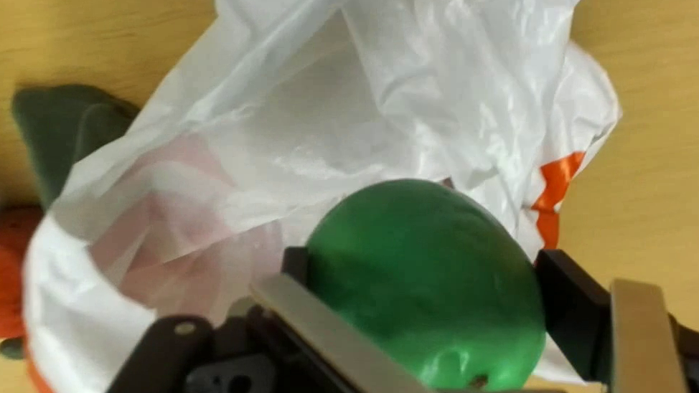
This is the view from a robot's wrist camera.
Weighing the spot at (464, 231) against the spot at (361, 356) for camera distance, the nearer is the spot at (361, 356).
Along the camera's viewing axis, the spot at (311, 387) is 9 cm out.
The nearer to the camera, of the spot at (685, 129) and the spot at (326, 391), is the spot at (326, 391).
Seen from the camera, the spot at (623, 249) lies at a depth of 39 cm.
